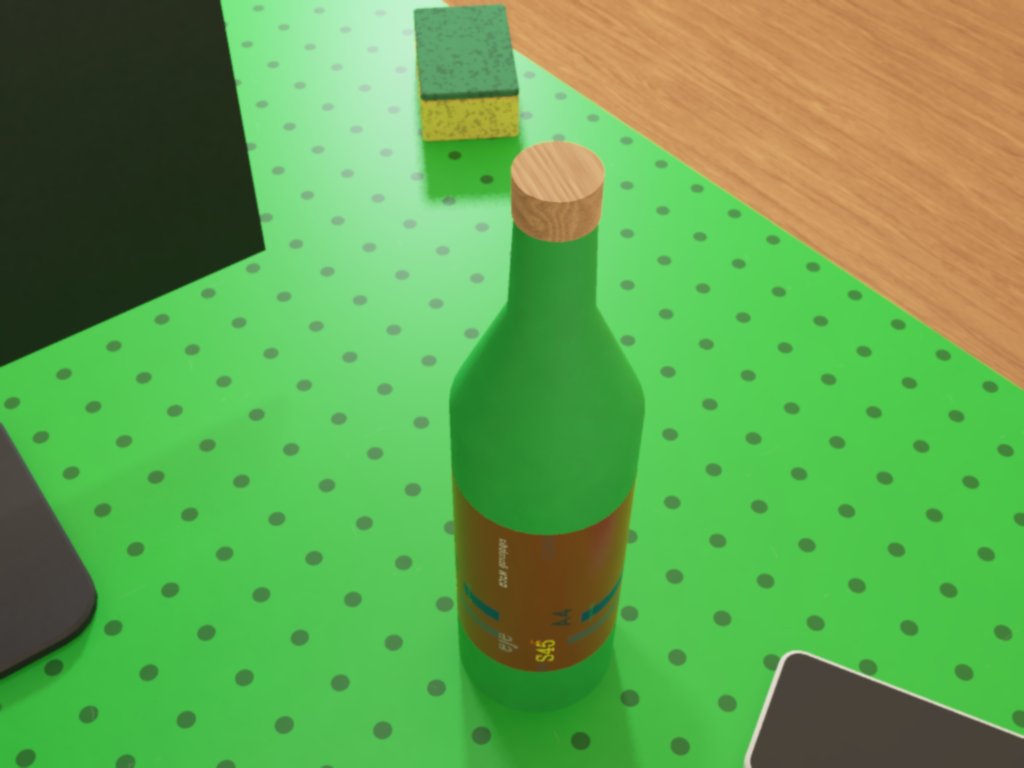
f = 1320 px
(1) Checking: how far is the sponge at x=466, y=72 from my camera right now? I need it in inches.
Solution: 35 inches
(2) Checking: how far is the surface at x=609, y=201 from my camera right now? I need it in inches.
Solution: 34 inches
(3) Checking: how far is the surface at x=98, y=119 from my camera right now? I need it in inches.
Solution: 22 inches
